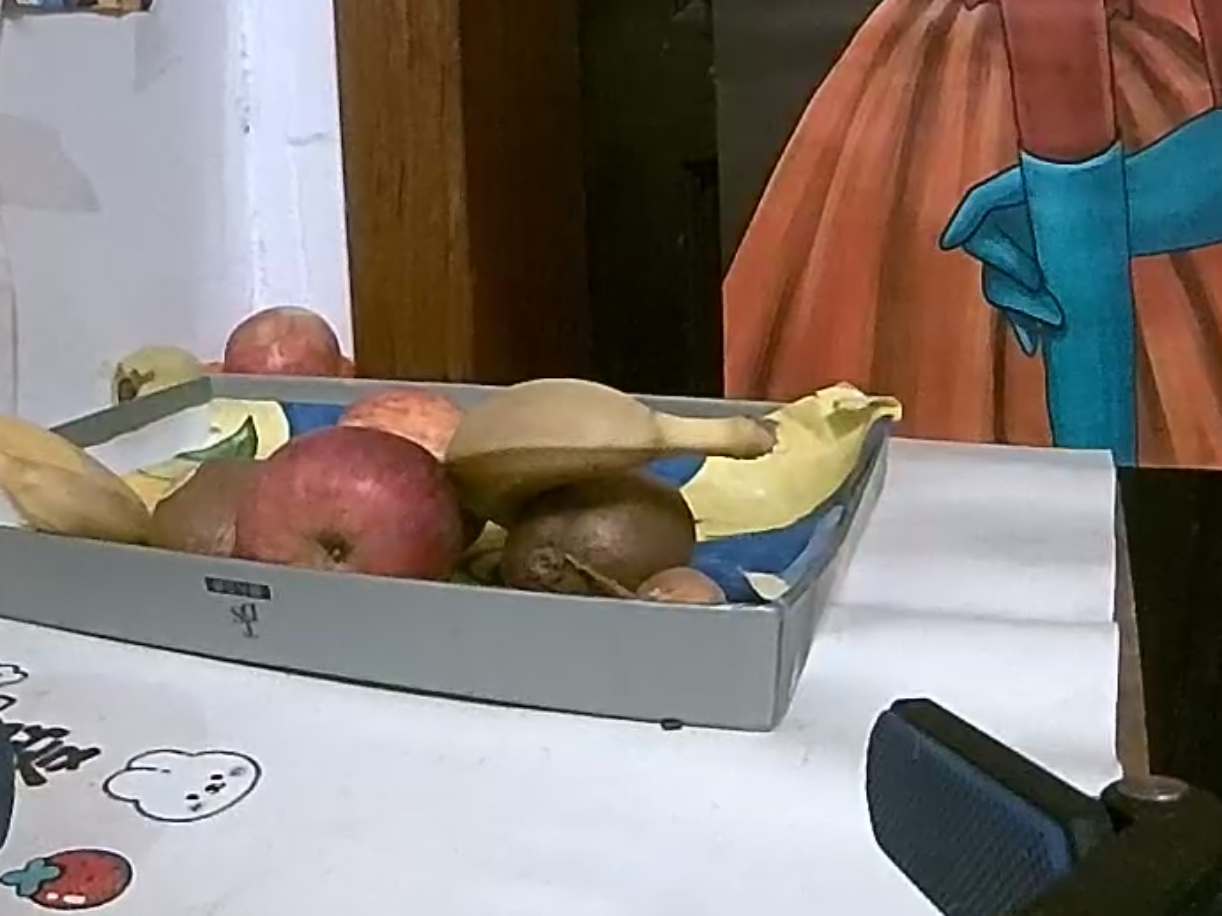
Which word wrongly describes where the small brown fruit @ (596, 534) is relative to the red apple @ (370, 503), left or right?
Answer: Left.
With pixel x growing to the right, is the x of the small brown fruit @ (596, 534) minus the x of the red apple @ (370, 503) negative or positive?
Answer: Positive.
